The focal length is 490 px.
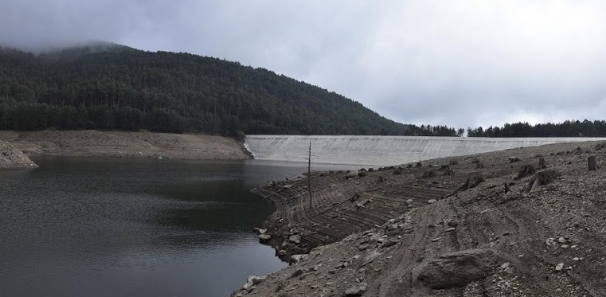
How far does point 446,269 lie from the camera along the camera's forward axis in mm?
9460

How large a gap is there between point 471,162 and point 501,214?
27881 millimetres

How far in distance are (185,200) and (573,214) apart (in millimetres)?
33169

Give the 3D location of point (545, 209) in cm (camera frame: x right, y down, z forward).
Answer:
(648, 168, 1388)

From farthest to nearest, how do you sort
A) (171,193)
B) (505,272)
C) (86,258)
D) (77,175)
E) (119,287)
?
(77,175)
(171,193)
(86,258)
(119,287)
(505,272)

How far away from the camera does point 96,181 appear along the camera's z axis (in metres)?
52.3

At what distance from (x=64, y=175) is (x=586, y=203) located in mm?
56581

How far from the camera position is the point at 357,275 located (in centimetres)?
1208

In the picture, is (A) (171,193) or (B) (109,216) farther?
(A) (171,193)

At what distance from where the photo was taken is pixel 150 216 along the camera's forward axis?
32457 mm

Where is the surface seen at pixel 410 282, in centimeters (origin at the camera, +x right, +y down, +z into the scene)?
(207, 264, 979)

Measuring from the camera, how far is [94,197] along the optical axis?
40031mm

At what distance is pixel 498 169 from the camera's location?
112 ft

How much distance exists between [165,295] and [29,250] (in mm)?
8875

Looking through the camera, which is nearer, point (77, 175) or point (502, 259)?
point (502, 259)

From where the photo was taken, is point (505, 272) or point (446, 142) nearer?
point (505, 272)

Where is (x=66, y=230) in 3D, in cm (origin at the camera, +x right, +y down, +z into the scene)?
(-1333, 463, 2622)

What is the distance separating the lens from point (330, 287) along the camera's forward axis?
11.6 metres

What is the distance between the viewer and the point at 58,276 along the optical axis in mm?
17945

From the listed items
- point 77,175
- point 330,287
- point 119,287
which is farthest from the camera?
point 77,175

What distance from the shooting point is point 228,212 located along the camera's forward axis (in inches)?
1412

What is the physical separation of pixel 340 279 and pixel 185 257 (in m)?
12.2

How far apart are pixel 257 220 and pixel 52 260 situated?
15757 mm
